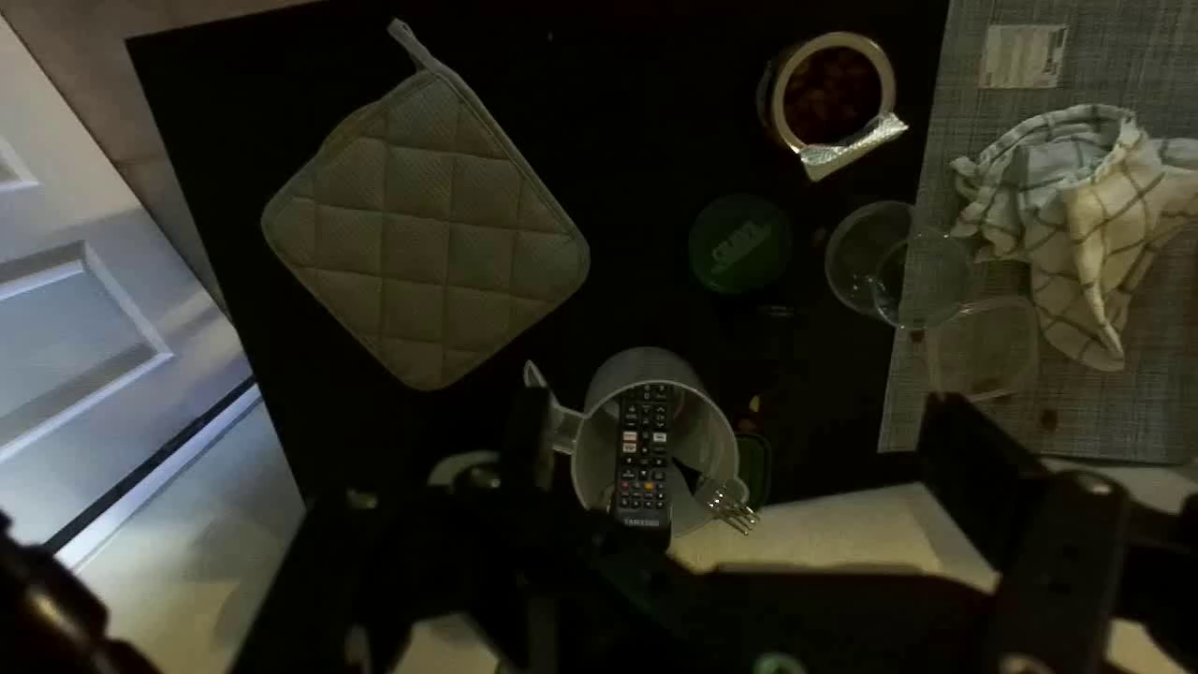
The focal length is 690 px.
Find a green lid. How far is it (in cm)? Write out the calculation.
Location: (739, 244)
Edge pixels: (687, 244), (792, 244)
Size in pixels = 792 - 687 = 105 px
Actual size ≈ 8.8 cm
Distance = focal length · actual size / size in pixels = 690 · 8.8 / 105 = 57.8 cm
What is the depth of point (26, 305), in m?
1.017
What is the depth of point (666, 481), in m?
0.539
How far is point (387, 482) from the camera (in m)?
0.654
